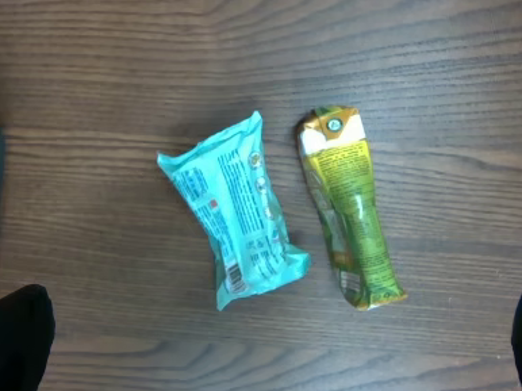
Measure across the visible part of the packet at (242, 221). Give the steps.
Actual size ≈ 11.8 cm
Edge pixels: (208, 138), (271, 289)
Apparent size = sqrt((271 - 208)^2 + (289 - 138)^2) = 164 px
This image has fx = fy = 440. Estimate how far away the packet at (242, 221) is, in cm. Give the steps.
Distance = focal length * actual size / apparent size = 440 * 11.8 / 164 = 31.7 cm
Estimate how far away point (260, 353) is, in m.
0.345
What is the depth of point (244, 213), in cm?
31.4
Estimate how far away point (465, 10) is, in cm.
34.3
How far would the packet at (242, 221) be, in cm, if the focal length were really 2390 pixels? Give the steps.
Distance = focal length * actual size / apparent size = 2390 * 11.8 / 164 = 172.0 cm
